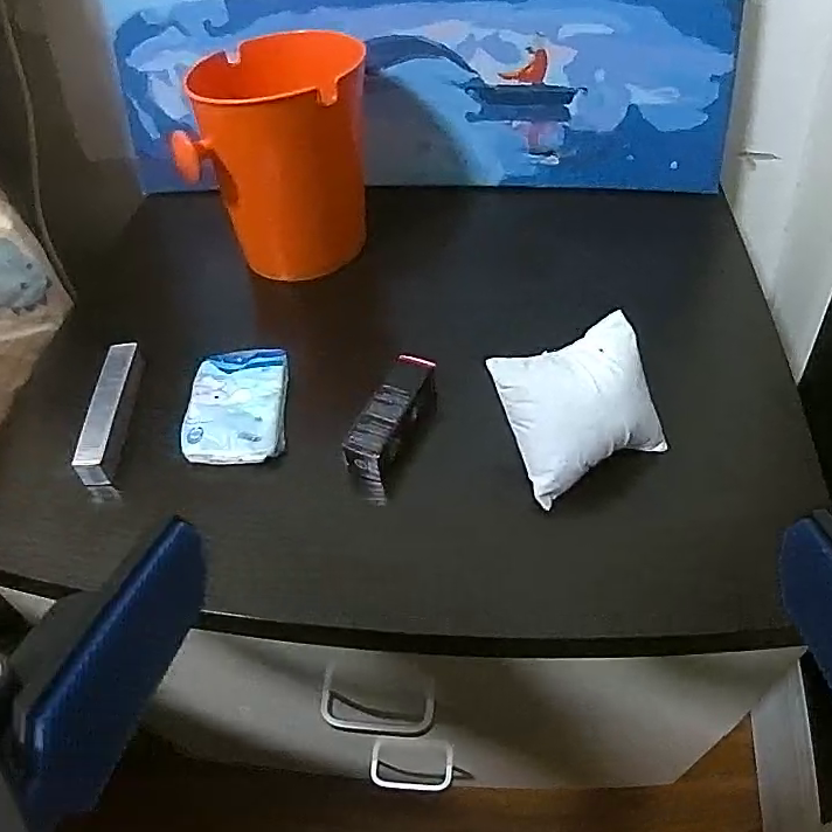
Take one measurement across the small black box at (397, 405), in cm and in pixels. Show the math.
Actual size ≈ 7.8 cm
Endpoints: (357, 480), (424, 358)
Size in pixels = sqrt((424 - 357)^2 + (480 - 358)^2) = 139 px
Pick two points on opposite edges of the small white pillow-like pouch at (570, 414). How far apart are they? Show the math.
Actual size ≈ 7.2 cm
Endpoints: (514, 436), (647, 385)
Size in pixels = sqrt((647 - 514)^2 + (436 - 385)^2) = 142 px
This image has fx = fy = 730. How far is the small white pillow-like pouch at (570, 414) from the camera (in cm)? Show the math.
Distance from the camera = focal length * actual size / size in pixels = 730 * 7.2 / 142 = 37.0 cm
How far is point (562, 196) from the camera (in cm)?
56.8
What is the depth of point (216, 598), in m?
0.313
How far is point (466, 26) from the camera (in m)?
0.495
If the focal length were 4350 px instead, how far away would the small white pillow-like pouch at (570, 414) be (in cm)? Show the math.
Distance from the camera = focal length * actual size / size in pixels = 4350 * 7.2 / 142 = 220.6 cm
